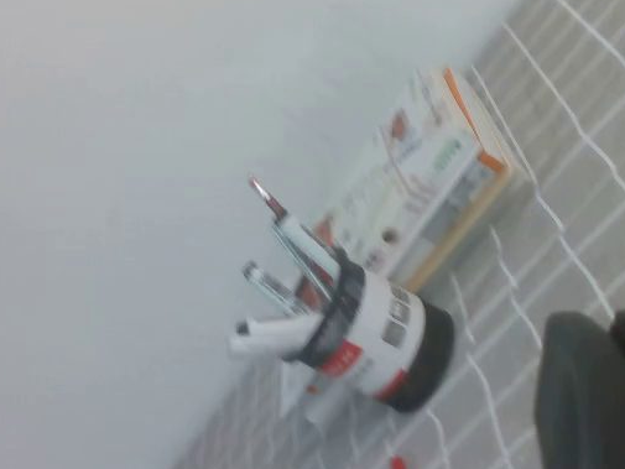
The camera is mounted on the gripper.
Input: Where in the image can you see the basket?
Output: Not in view
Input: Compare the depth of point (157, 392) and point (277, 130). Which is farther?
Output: Point (157, 392)
